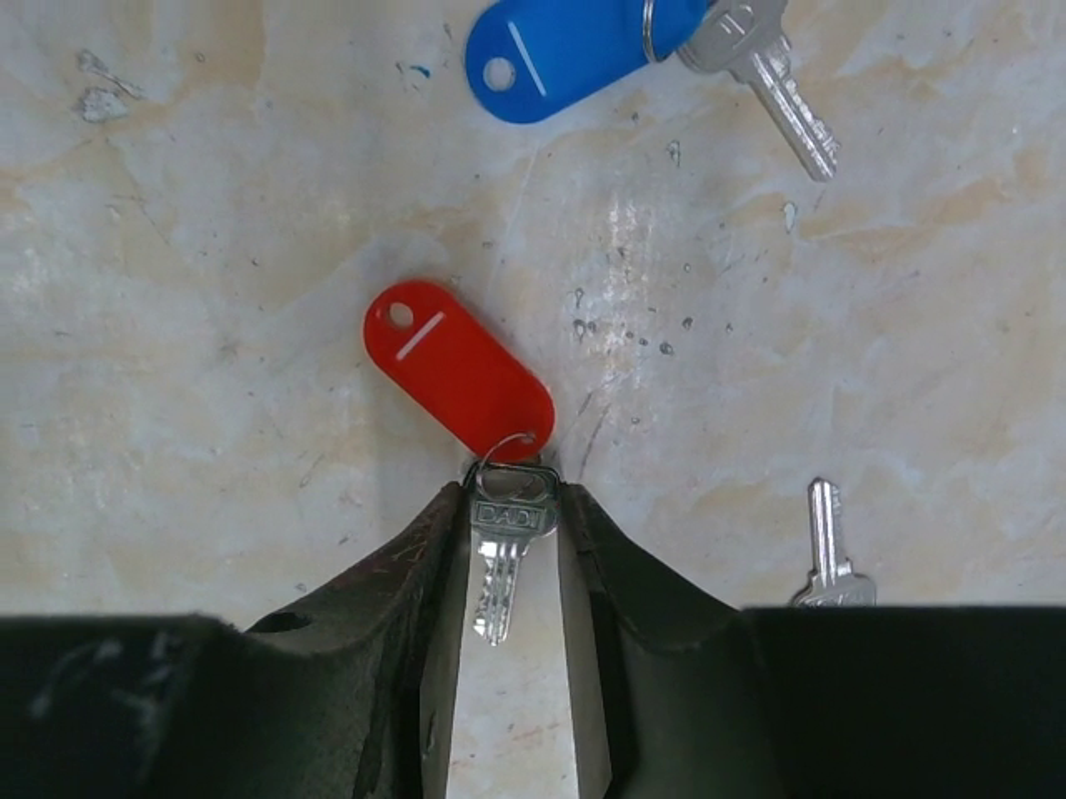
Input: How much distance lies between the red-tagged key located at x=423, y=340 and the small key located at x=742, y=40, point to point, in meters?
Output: 0.088 m
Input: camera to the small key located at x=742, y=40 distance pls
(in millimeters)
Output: 129 mm
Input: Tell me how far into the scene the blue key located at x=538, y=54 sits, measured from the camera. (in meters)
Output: 0.122 m
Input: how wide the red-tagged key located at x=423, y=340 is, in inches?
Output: 0.8 in
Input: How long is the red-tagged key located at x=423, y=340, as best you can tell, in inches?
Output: 1.9 in
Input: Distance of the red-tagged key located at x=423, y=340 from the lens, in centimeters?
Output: 13.9 cm
